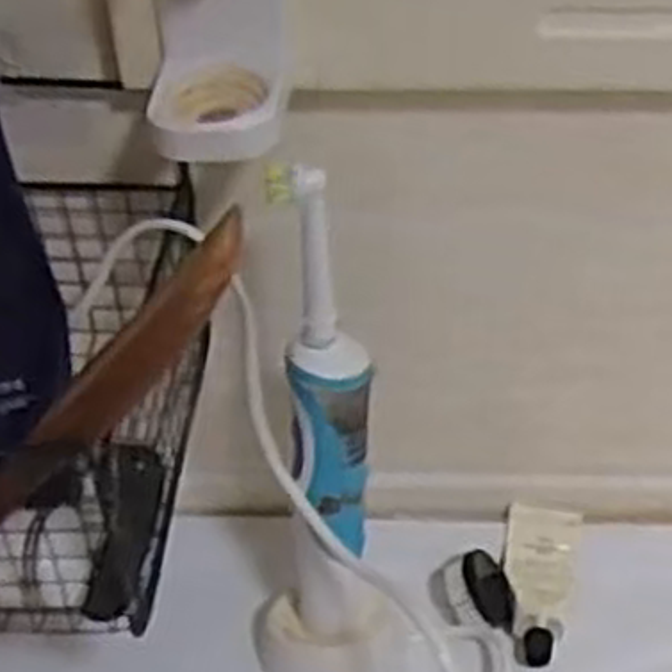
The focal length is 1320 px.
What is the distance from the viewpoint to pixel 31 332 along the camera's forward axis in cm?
45.3

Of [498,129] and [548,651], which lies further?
[548,651]

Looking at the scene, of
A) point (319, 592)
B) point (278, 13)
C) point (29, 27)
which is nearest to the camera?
point (278, 13)

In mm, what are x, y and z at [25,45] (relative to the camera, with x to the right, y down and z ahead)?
(-116, -109, 502)

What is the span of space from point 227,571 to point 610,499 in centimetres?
17.9

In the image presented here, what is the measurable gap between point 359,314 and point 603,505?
0.507 feet

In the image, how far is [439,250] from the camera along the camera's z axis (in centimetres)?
54.4

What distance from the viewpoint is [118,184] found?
523 millimetres

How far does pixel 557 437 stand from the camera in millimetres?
603

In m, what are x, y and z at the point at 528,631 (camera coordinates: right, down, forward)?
(0.083, 0.128, 0.572)

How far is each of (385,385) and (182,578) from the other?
0.407 feet

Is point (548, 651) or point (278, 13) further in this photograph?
point (548, 651)

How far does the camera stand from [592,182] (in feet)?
1.709

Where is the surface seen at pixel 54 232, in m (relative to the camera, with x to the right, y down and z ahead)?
(-0.112, -0.042, 0.536)

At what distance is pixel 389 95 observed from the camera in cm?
48.3

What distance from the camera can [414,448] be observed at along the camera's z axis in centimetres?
60.6

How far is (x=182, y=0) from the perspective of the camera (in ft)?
1.455

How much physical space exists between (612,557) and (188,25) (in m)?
0.311

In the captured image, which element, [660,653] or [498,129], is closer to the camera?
[498,129]

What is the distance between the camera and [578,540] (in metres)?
0.609

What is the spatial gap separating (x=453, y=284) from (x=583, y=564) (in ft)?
0.478

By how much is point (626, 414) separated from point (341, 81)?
0.715 ft

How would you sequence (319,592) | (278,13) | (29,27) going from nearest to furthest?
(278,13) < (29,27) < (319,592)
